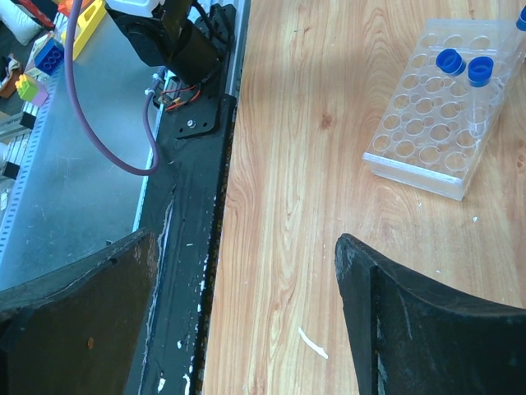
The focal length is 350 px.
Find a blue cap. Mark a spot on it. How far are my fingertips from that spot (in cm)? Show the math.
Where the fingertips would meet: at (244, 238), depth: about 14.9 cm
Blue cap: at (481, 66), depth: about 21.0 cm
Forward = object depth - fingertip depth = 21.0 - 14.9 = 6.1 cm
Right of the fingertips: about 14.0 cm
Down from the fingertips: about -9.6 cm
Total distance = sqrt(forward^2 + right^2 + down^2) = sqrt(6.1^2 + 14.0^2 + (-9.6)^2) = 18.0 cm
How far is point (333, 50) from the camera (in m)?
0.381
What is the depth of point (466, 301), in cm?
7.5
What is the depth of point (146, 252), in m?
0.135
